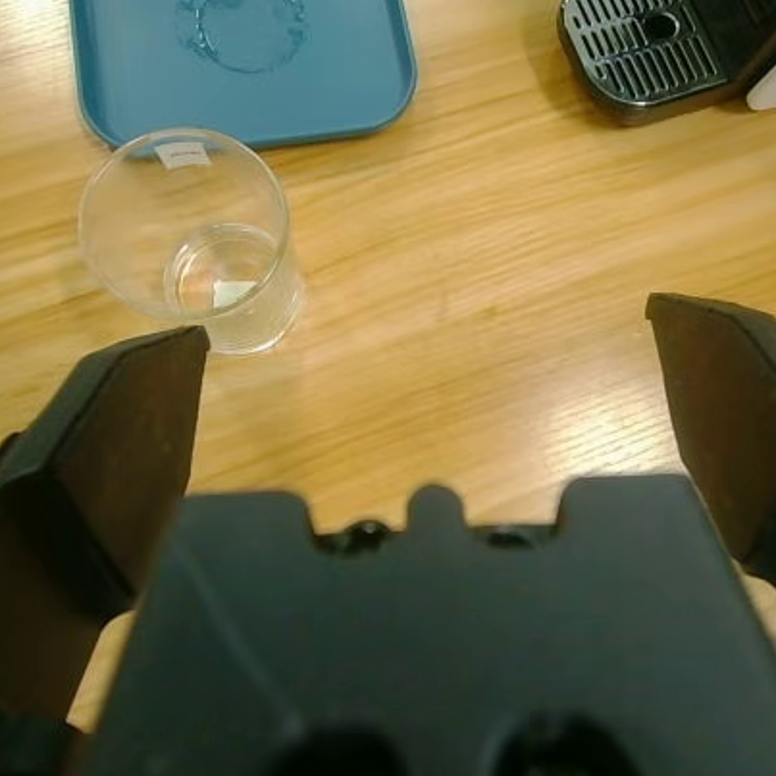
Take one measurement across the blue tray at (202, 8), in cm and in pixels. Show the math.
Real span ≈ 17.1 cm
Opposite edges: (72, 8), (401, 8)
Apparent span = 401 − 72 = 329 px
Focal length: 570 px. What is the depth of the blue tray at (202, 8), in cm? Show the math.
Depth = focal length × real span ÷ apparent span = 570 × 17.1 ÷ 329 = 29.6 cm
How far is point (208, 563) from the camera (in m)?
0.051
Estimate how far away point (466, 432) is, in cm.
28.4
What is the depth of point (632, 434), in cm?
29.2
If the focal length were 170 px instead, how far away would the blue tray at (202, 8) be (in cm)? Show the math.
Depth = focal length × real span ÷ apparent span = 170 × 17.1 ÷ 329 = 8.8 cm
